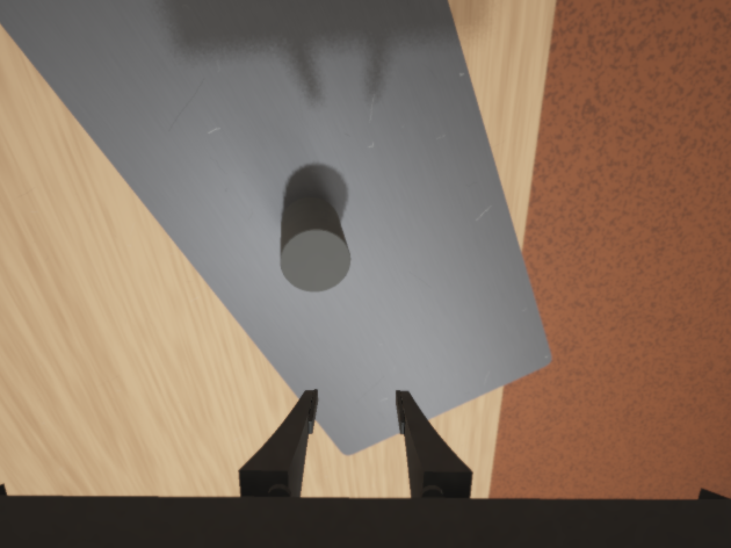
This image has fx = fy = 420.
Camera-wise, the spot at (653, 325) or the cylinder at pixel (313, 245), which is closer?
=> The cylinder at pixel (313, 245)
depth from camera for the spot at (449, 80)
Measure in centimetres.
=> 29.5 centimetres
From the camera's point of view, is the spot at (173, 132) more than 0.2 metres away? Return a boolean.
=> True
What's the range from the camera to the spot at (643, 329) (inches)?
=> 57.8 inches
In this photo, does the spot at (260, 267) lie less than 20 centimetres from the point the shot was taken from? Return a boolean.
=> False
